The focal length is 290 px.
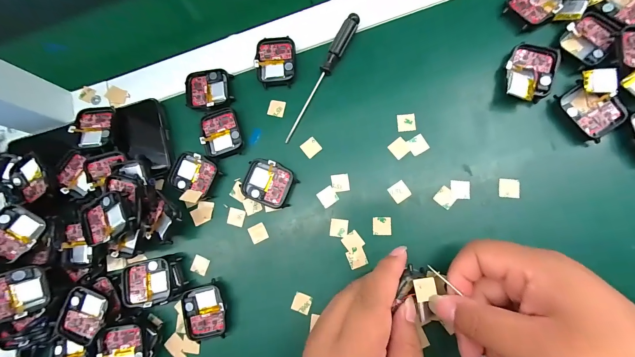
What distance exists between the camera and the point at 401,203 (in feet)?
0.83

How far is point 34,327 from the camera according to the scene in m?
0.24

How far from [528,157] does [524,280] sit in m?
0.12

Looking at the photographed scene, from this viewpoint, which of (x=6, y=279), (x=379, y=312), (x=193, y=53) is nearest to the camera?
(x=379, y=312)

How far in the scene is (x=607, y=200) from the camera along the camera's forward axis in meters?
0.24

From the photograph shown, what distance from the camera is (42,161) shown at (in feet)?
0.87

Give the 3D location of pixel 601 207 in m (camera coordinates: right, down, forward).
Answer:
(0.230, 0.024, 0.237)

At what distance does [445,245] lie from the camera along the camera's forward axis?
0.24 m

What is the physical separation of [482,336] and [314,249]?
13.5cm

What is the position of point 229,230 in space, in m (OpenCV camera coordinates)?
(-0.080, 0.047, 0.267)

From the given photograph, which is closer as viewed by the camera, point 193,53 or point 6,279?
point 6,279

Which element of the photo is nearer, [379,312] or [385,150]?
[379,312]

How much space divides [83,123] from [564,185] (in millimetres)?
430

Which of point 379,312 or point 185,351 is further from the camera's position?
point 185,351

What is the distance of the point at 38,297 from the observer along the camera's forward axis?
242mm

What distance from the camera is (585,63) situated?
0.24 meters

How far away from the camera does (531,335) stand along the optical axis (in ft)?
0.53

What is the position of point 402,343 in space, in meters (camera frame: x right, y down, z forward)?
(0.056, 0.109, 0.192)

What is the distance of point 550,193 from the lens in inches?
9.50

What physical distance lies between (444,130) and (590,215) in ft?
0.44

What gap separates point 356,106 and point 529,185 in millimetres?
160

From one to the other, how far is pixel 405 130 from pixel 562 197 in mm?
137

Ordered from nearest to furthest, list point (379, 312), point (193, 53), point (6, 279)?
point (379, 312) < point (6, 279) < point (193, 53)
